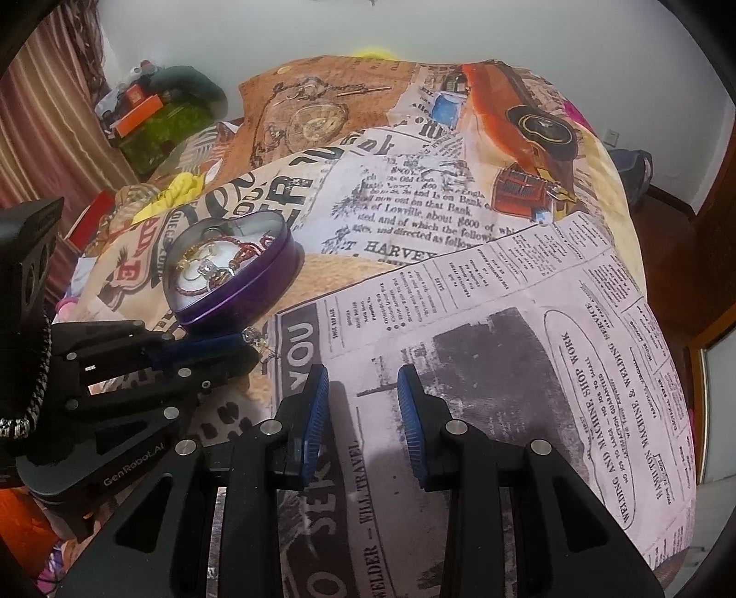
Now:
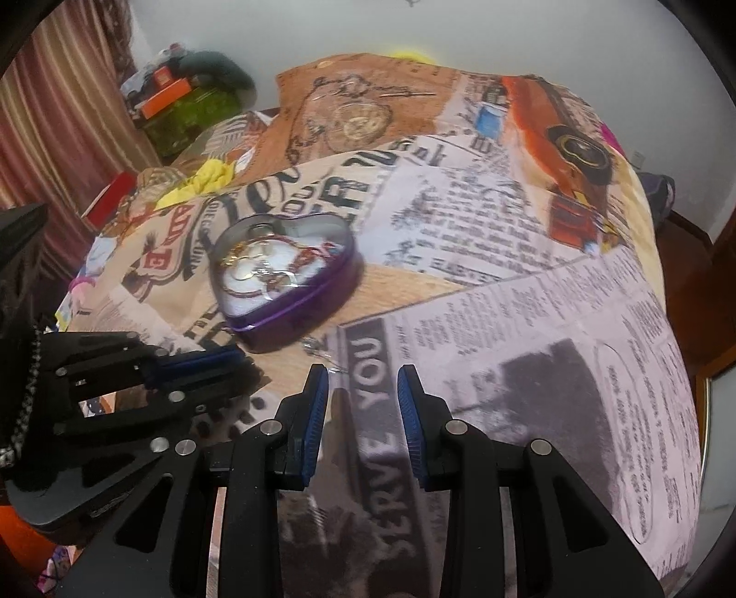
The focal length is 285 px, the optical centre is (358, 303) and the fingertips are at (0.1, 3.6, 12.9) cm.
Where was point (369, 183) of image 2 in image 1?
[313, 179]
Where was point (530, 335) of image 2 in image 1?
[467, 307]
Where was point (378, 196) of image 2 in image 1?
[320, 189]
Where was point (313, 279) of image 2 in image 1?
[247, 272]
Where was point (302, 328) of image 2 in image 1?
[244, 319]
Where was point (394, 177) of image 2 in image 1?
[336, 170]
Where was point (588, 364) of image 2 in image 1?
[536, 333]
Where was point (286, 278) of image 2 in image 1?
[228, 273]
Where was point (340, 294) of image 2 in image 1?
[278, 284]
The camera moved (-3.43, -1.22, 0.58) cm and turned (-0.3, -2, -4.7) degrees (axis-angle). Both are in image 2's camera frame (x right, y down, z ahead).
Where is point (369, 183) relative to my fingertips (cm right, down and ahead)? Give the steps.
Match in image 1: (313, 179)
Lens distortion: too large to triangulate
Depth by eye ≈ 23.8 cm
Right of the camera ≈ 1.0 cm
Down from the camera ≈ -10.7 cm
Offset = (right, down, depth) − fingertips = (1.0, -10.7, 23.8) − (0.1, 3.6, 12.9) = (0.9, -14.3, 10.9) cm
If I closed now, would that point be between the fingertips? no
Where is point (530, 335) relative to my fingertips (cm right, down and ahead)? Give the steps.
Match in image 1: (467, 307)
Lens distortion: too large to triangulate
Depth by eye ≈ 14.4 cm
Right of the camera ≈ 10.0 cm
Down from the camera ≈ 1.9 cm
Offset = (right, down, depth) − fingertips = (10.0, 1.9, 14.4) − (0.1, 3.6, 12.9) = (9.9, -1.7, 1.5) cm
If I closed now, would that point be between the fingertips? no
